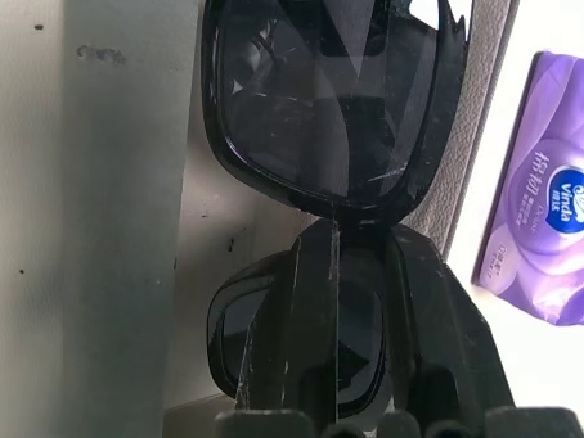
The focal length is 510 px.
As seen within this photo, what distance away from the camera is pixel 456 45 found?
9.8 cm

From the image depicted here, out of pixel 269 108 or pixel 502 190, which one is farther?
pixel 502 190

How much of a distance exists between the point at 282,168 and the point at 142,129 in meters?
0.031

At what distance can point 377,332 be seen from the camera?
121 millimetres

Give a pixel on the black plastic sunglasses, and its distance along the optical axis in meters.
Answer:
(331, 71), 0.103 meters

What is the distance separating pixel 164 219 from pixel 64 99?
3.1cm

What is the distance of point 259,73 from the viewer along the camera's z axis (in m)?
0.105

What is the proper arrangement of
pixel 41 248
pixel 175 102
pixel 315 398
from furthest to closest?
pixel 41 248 → pixel 175 102 → pixel 315 398

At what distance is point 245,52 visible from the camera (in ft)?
0.340

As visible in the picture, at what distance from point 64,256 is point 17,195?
0.057 ft

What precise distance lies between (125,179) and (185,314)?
67 millimetres

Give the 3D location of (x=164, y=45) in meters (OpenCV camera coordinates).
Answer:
(-0.024, -0.033, 0.094)

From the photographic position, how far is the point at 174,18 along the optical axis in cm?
9.3

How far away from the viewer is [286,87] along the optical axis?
0.347ft

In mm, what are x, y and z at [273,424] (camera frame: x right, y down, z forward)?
(-2, 25, 62)

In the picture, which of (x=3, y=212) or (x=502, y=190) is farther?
(x=502, y=190)

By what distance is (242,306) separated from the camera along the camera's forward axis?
0.407 ft

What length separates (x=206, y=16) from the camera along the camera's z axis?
102 mm
